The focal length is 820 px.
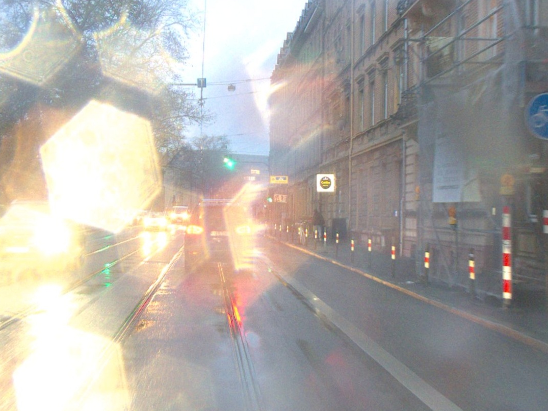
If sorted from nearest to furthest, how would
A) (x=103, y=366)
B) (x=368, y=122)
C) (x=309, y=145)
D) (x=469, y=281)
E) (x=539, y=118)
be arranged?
(x=103, y=366) < (x=539, y=118) < (x=469, y=281) < (x=368, y=122) < (x=309, y=145)

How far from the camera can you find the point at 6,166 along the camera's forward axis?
78.4m

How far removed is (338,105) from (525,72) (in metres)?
35.2

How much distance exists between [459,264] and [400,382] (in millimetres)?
6307

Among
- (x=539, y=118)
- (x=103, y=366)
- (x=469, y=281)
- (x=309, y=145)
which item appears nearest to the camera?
(x=103, y=366)

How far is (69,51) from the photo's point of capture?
45507 millimetres

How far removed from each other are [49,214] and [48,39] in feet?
70.5

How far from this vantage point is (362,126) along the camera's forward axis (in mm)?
39341

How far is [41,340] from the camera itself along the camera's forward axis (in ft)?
29.8

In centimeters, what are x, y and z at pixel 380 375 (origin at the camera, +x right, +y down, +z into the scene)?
(101, 154, 790)

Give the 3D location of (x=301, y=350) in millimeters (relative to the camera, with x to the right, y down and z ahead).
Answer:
(303, 1556, 9287)

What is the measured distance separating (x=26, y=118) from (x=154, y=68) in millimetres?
12818

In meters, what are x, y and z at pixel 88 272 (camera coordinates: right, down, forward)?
(-4.39, 1.50, 19.29)

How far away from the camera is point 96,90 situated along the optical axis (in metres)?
44.8

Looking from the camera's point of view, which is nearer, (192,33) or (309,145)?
(192,33)

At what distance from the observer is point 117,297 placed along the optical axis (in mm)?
14307

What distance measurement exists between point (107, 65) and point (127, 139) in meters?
14.3

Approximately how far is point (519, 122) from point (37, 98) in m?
30.5

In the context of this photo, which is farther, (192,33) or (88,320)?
(192,33)

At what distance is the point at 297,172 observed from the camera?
203 ft

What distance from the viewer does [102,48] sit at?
41.1m

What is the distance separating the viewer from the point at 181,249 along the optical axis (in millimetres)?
20736

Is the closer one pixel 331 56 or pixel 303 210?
pixel 331 56
